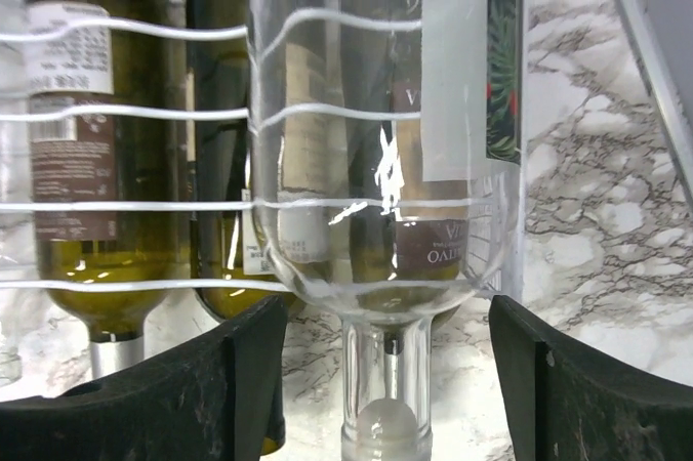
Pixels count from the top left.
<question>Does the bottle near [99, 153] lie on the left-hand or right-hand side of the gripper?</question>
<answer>Left.</answer>
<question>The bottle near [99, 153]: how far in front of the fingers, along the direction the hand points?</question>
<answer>0.111 m.</answer>
